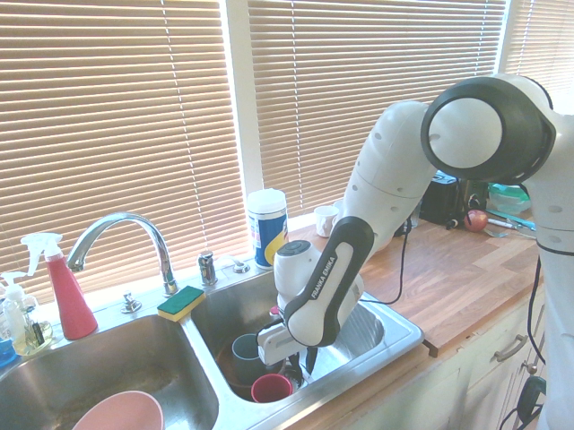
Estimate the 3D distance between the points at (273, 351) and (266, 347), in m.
0.022
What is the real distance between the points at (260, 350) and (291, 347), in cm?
6.6
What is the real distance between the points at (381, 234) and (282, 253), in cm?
22.6
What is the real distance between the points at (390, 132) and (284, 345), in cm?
49.4
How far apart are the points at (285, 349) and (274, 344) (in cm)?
3.5
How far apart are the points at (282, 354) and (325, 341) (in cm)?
20.7
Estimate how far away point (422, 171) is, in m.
0.475
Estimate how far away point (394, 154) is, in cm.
46.9
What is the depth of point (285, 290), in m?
0.692
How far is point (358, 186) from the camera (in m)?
0.517
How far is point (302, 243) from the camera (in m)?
0.696
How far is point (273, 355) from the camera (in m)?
0.739
